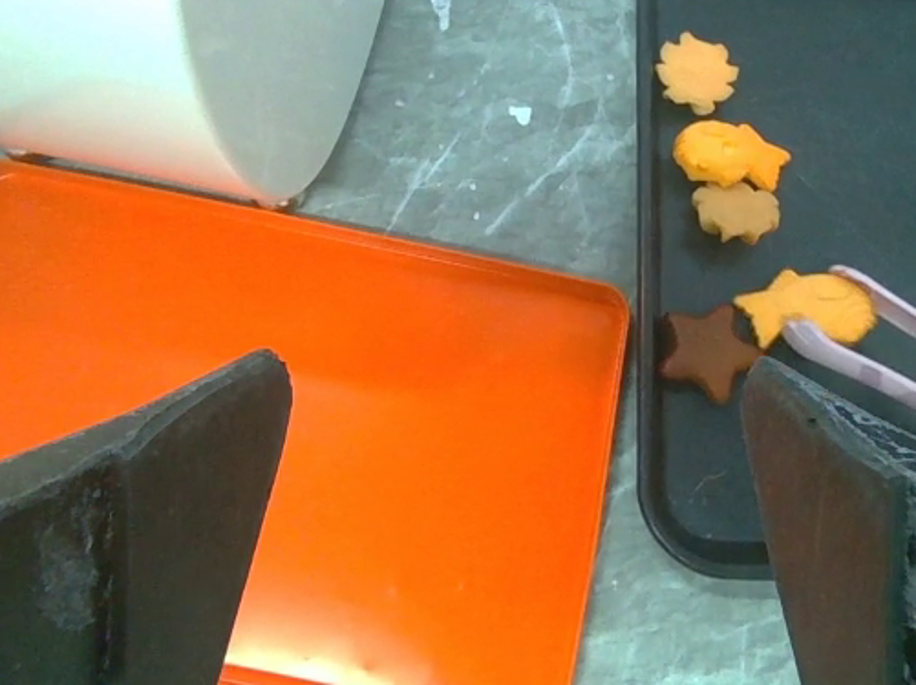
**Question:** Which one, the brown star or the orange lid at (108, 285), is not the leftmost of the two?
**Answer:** the brown star

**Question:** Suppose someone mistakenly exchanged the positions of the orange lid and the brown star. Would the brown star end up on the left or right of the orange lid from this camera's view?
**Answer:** left

